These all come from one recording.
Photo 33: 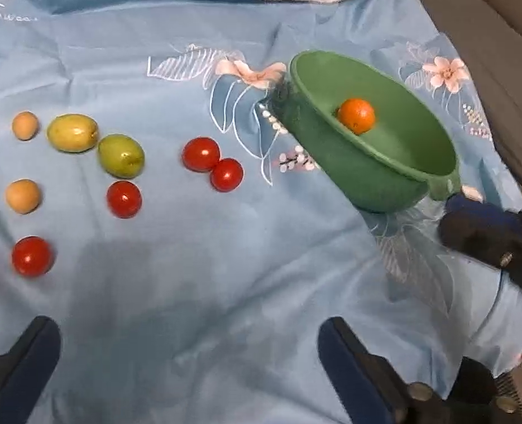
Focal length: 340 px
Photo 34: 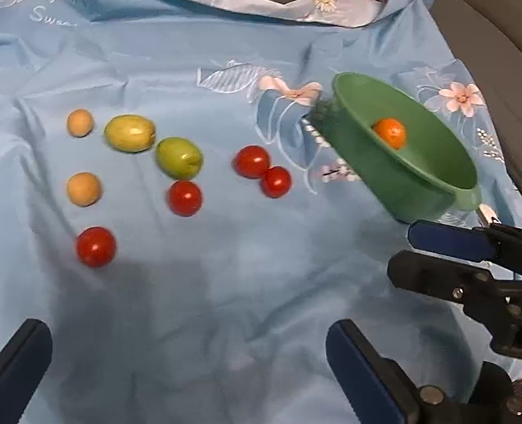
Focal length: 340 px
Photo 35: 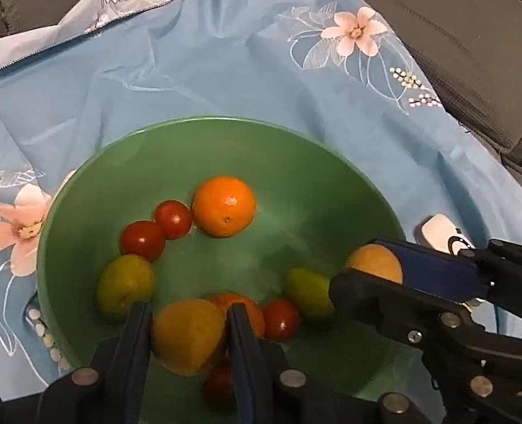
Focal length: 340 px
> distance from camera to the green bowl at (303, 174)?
0.250 m.
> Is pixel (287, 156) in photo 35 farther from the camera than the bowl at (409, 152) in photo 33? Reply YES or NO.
NO.
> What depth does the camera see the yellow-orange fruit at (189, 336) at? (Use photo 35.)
0.097 m.
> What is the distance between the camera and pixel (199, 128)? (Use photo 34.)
0.339 m.
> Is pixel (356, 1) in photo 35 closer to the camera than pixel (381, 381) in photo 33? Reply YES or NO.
NO.
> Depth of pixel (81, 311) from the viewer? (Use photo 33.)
0.186 m.
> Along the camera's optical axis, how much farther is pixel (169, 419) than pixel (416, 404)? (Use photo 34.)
0.077 m.
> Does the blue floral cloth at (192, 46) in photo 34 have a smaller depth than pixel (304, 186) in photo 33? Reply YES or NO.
NO.
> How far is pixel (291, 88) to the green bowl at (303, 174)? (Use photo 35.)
0.227 m.
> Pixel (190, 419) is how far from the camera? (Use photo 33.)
0.161 m.
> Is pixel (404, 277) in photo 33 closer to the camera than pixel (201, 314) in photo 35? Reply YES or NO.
NO.
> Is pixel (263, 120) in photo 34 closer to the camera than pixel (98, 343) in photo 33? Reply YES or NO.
NO.
